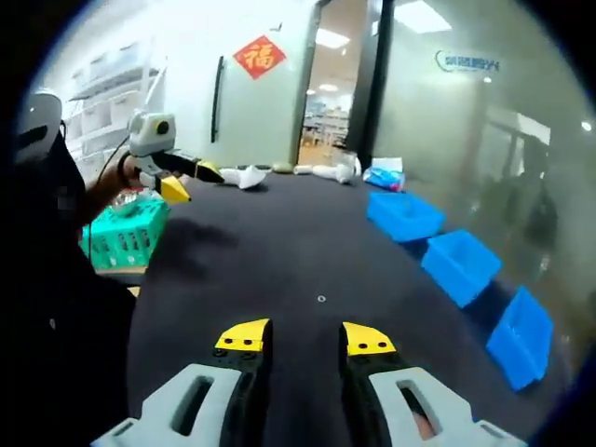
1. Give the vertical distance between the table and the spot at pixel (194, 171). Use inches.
3.5 inches
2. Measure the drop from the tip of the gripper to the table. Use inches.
2.6 inches
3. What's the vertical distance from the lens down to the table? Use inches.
7.0 inches
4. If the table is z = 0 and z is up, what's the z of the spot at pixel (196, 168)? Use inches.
3.7 inches
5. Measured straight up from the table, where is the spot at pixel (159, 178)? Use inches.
4.1 inches
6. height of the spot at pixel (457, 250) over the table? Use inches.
0.6 inches
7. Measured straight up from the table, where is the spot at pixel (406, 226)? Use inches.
1.5 inches
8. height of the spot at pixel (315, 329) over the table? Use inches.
0.0 inches
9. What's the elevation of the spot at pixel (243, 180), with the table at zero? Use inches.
0.8 inches
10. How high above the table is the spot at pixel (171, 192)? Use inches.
3.4 inches
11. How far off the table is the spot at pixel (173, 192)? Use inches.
3.4 inches
